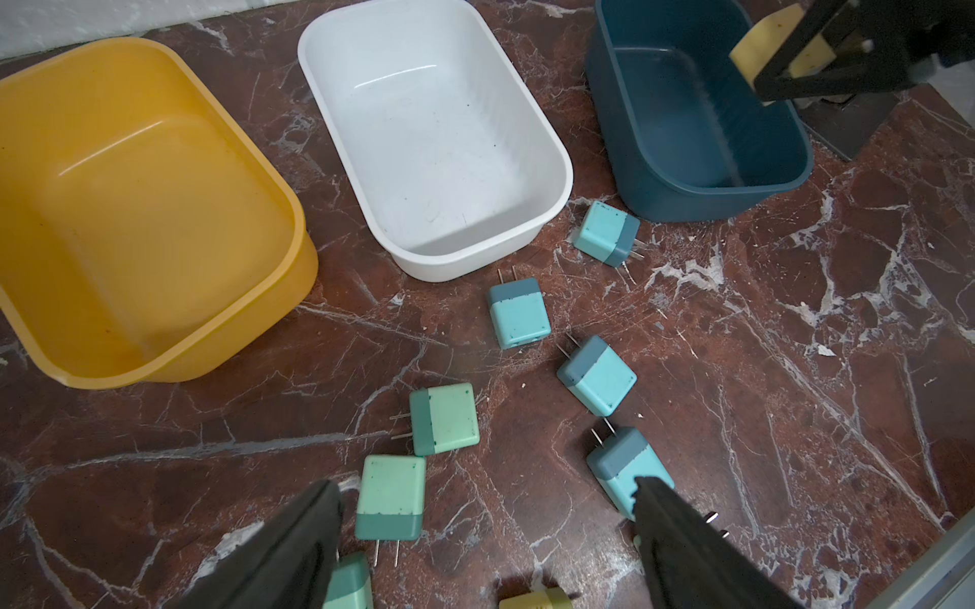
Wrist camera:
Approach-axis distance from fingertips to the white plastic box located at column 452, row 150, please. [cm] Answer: Still 30.3 centimeters.
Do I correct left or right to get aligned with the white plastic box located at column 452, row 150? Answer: Left.
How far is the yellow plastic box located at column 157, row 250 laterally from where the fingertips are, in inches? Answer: Just about 10.5 inches to the left.
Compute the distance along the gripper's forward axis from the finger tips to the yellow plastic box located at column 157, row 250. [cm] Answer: Approx. 20.3 centimeters.
